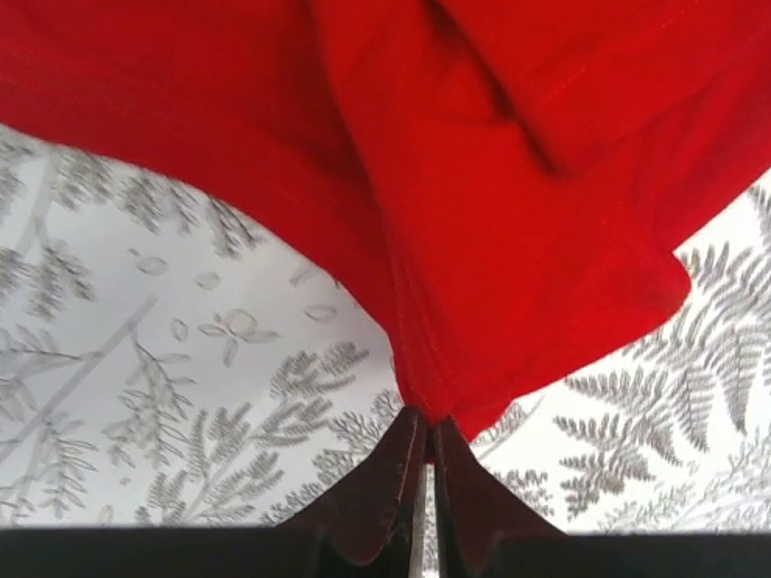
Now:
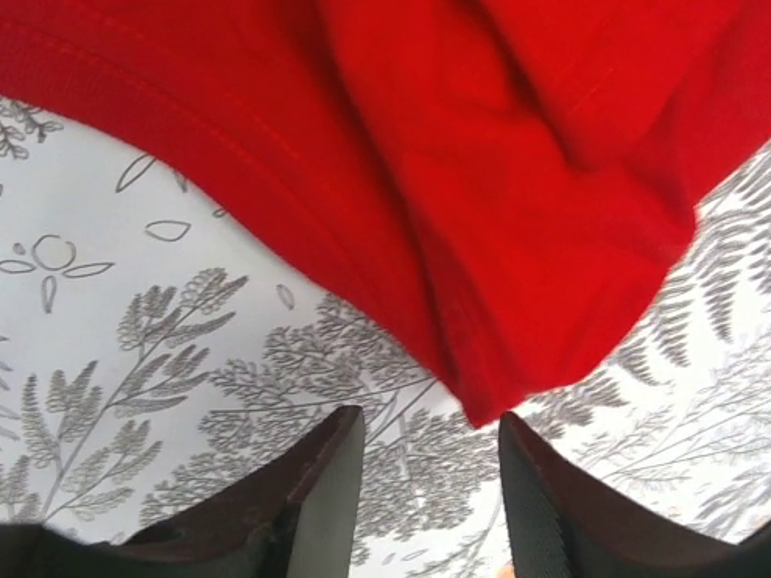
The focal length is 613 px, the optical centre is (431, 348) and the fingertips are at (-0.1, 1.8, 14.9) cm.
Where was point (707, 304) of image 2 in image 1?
[726, 401]
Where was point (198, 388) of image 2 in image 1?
[318, 432]
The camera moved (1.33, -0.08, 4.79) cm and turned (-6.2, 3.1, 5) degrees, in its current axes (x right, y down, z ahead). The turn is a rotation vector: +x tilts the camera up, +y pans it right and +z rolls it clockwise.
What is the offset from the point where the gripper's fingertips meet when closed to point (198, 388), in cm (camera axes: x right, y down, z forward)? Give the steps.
Match in image 1: (318, 432)
Lens distortion: small
Corrected for the turn = (318, 432) rotated by (6.2, -3.1, -5) degrees = (290, 377)
Disparity in x = 290 - 198 = 92 px
Pixels from centre = 290 - 431 = -141 px
Depth = (focal length · move right - pixels from centre · move ahead) / disparity = (613 · 1.33 - (-141) · 4.79) / 92 = (815.29 - (-675.39)) / 92 = 1490.68 / 92 = 16.2 cm
Right of the camera = (x - centre x) · depth / focal length = (198 - 431) · 16.2 / 613 = -6.2 cm
Down from the camera = (y - centre y) · depth / focal length = (388 - 348) · 16.2 / 613 = 1.1 cm
From the fingertips = (right, down, depth) - fingertips = (-6.2, 1.1, 16.2) - (-0.1, 1.8, 14.9) = (-6.1, -0.7, 1.3) cm
If I closed now, would that point be between the fingertips? no
